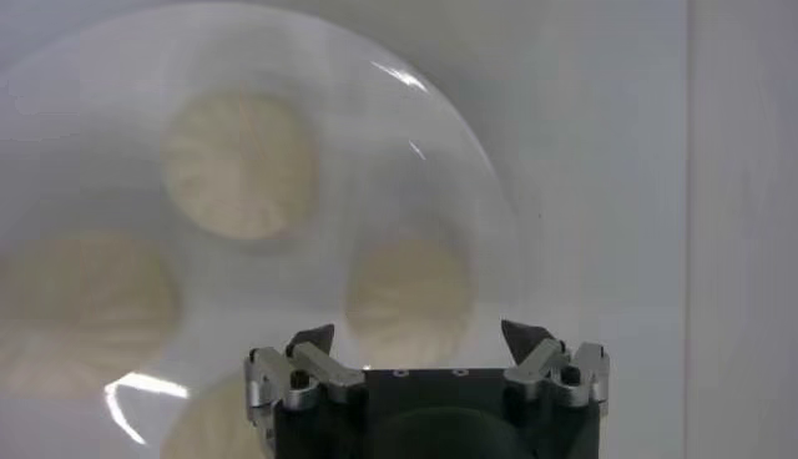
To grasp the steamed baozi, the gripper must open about eight centimetres.
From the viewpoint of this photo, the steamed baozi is twenty-three centimetres away.
